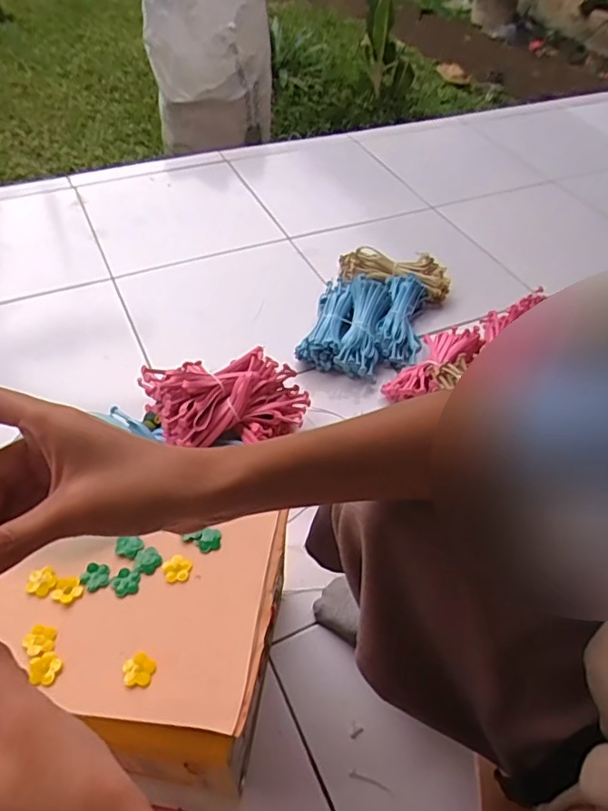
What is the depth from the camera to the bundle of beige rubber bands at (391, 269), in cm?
112.1
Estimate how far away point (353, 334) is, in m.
0.983
